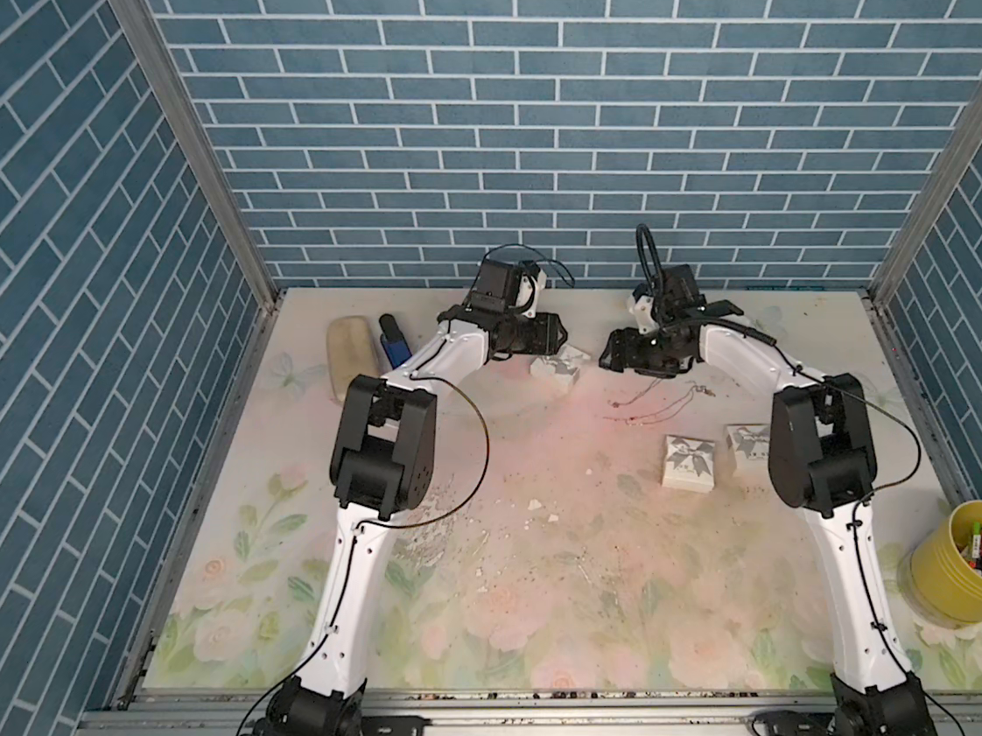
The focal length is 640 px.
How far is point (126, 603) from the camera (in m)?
0.86
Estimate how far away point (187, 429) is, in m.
1.01
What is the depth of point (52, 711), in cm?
73.0
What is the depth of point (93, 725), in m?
0.78
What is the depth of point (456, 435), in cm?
103.7
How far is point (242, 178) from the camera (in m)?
1.07
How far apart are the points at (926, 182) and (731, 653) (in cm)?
82.8
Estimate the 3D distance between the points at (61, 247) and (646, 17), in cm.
78.2
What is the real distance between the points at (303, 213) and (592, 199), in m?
0.51
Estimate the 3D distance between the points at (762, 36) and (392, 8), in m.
0.51
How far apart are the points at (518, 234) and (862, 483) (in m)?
0.72
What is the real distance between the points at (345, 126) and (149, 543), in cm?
67.6
